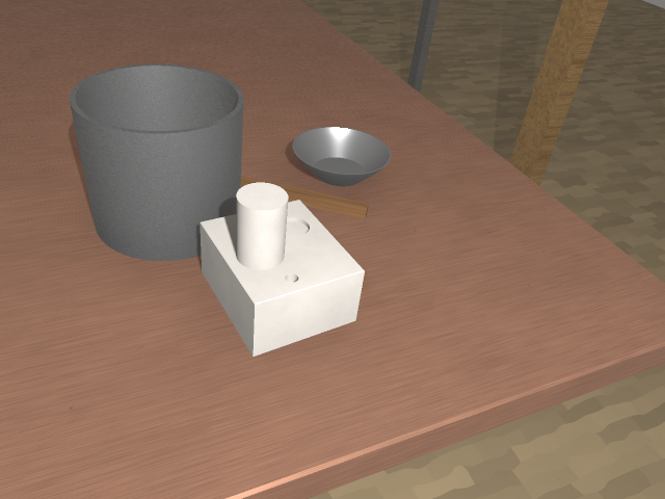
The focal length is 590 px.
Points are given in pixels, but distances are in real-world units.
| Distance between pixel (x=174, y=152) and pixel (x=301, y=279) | 12 cm |
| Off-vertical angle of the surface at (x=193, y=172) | 1 deg |
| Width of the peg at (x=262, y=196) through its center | 3 cm |
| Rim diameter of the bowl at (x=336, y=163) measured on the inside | 9 cm |
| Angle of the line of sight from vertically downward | 53 deg |
